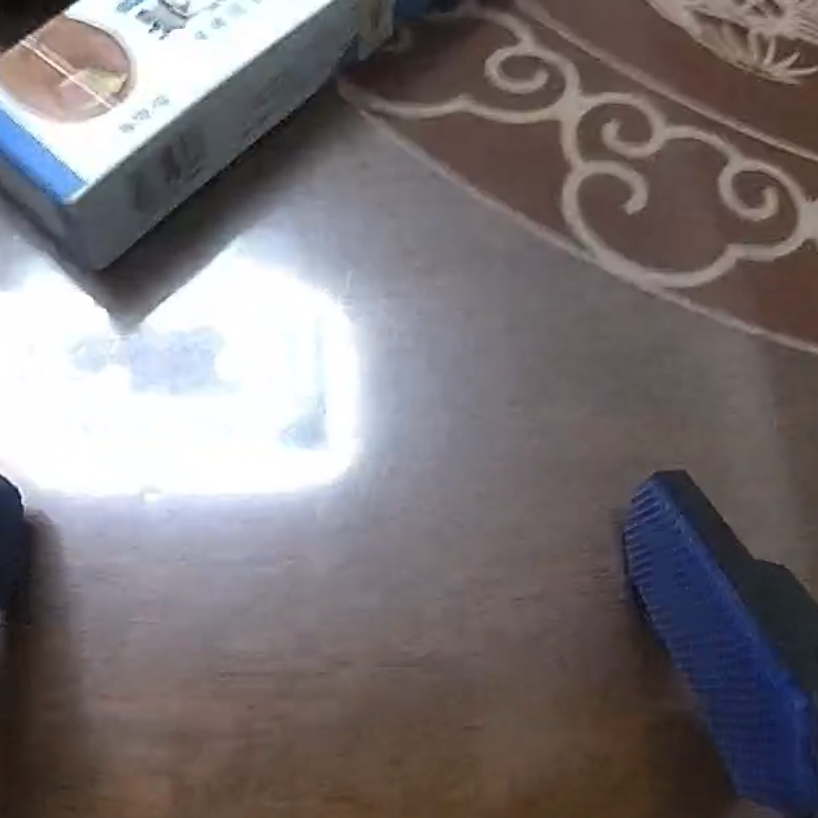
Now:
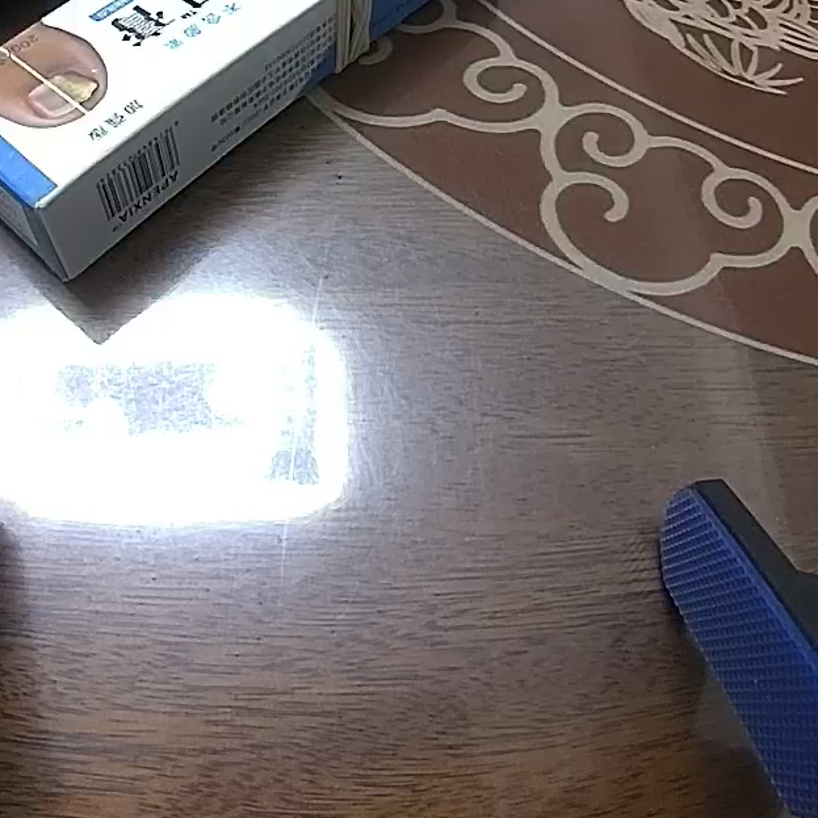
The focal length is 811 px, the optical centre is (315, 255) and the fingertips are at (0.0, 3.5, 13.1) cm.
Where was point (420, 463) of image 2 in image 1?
[444, 453]
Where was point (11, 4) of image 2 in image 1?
out of view
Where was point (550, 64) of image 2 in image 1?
[570, 53]
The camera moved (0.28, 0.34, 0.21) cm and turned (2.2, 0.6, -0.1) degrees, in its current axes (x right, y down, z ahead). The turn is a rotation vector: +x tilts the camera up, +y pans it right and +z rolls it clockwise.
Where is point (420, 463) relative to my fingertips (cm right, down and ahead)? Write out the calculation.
In image 1: (444, 453)
Lens distortion: small
Without the rotation = (444, 453) rotated by (-2.2, -0.6, 0.1) degrees = (436, 486)
Disparity in y = 486 - 463 = 23 px
Pixels from centre = 486 - 255 = 231 px
Depth = (focal length * move down - pixels from centre * move ahead) / disparity = (811 * 0.34 - 231 * 0.21) / 23 = (275.74 - 48.51) / 23 = 227.23 / 23 = 9.9 cm
Right of the camera = (x - centre x) * depth / focal length = (420 - 315) * 9.9 / 811 = 1.3 cm
Down from the camera = (y - centre y) * depth / focal length = (463 - 255) * 9.9 / 811 = 2.5 cm
From the fingertips = (right, down, depth) - fingertips = (1.3, 2.5, 9.9) - (0.0, 3.5, 13.1) = (1.3, -1.0, -3.2) cm
Between the fingers? maybe
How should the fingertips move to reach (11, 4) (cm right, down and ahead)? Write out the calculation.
In image 1: out of view, so can't triangulate
Depth by eye ≈ 15.3 cm
Right of the camera ≈ -6.3 cm
Down from the camera ≈ -5.2 cm
From the fingertips = (right, down, depth) - fingertips = (-6.3, -5.2, 15.3) - (0.0, 3.5, 13.1) = (-6.3, -8.7, 2.2) cm
Between the fingers? no
